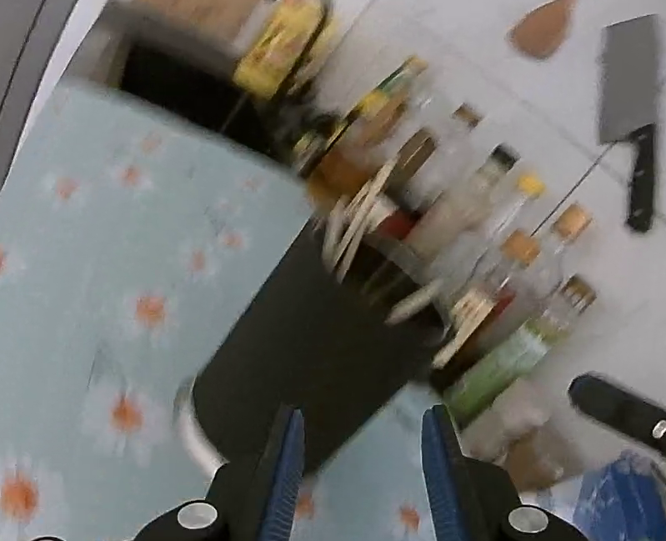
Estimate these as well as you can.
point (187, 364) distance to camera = 37.5 centimeters
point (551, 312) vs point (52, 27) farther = point (52, 27)
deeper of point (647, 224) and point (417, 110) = point (417, 110)
